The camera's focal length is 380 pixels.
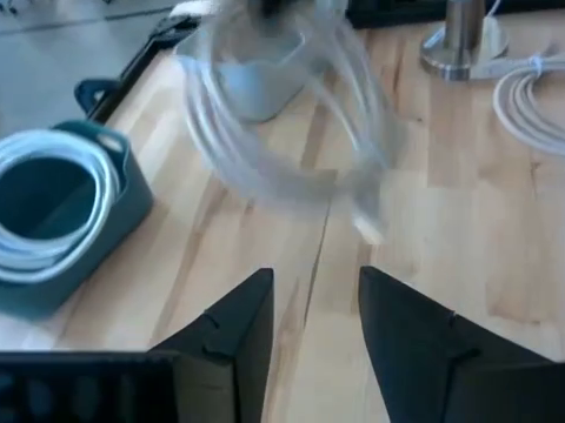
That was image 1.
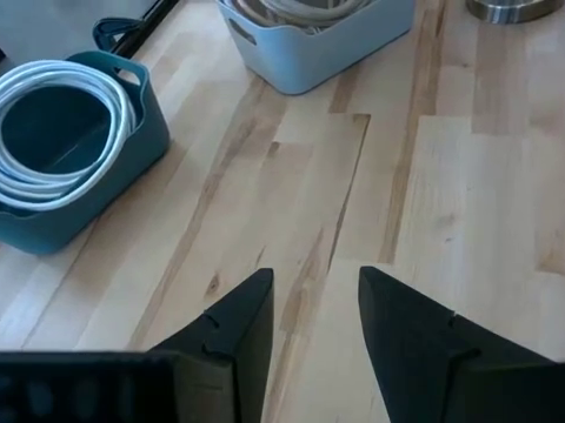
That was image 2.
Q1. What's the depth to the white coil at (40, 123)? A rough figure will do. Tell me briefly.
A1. Estimated at 41 cm.

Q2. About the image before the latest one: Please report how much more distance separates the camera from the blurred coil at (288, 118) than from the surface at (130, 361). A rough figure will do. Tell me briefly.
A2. Something like 44 cm.

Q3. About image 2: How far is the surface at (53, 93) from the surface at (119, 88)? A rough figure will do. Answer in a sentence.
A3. It comes to 11 cm.

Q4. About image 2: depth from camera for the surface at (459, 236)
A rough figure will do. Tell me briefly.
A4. Depth: 27 cm.

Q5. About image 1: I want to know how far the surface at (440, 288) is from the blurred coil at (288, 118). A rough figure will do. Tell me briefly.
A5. Around 27 cm.

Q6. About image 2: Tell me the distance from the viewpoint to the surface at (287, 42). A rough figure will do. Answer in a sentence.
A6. The depth is 36 cm.

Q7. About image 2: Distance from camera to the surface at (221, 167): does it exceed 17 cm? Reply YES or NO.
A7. YES

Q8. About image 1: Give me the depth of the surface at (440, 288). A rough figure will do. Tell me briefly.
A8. Maybe 30 cm.

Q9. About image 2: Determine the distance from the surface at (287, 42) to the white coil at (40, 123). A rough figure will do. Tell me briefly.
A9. Around 28 cm.

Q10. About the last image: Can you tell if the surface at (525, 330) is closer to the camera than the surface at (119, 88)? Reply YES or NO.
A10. YES

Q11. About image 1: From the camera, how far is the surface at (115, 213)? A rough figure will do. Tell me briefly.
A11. Estimated at 38 cm.

